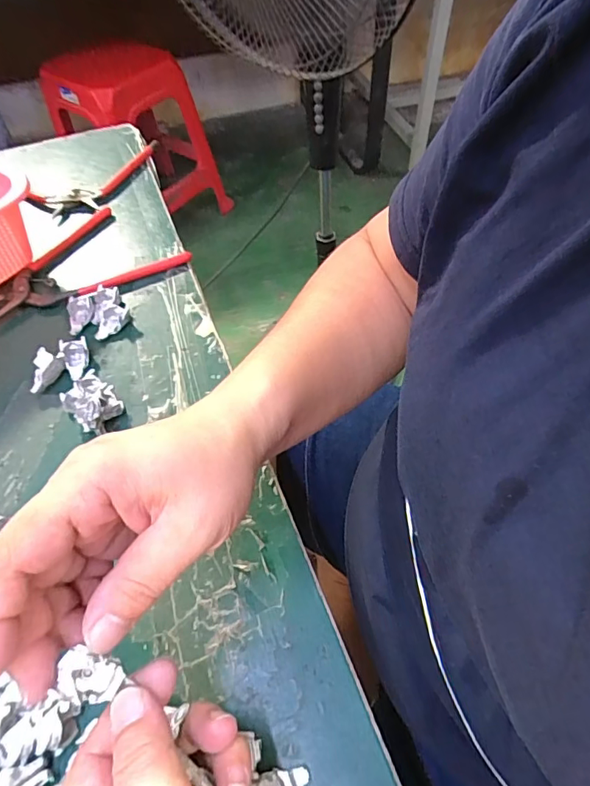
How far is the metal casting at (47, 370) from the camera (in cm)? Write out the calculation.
Endpoints: (41, 346), (40, 393)
Physical span ≈ 3.3 cm
Apparent span = √((41 − 40)² + (393 − 346)²) = 47 px
Focal length ≈ 480 px
Distance = focal length × physical span ÷ apparent span = 480 × 3.3 ÷ 47 = 33.7 cm
